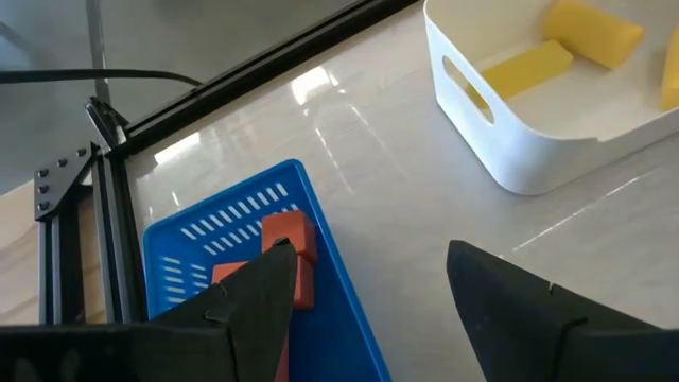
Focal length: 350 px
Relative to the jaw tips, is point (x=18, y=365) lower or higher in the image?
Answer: lower
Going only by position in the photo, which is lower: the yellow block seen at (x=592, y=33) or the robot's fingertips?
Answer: the robot's fingertips
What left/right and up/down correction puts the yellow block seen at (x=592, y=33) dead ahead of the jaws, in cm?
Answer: 17.1cm right and 8.1cm up
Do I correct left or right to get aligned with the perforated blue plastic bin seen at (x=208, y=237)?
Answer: left
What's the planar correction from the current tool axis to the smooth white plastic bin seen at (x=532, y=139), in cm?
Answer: 8.4cm right and 2.3cm up
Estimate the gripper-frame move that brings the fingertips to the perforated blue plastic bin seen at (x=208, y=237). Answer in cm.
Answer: 10.4cm left, 5.4cm down and 11.7cm forward
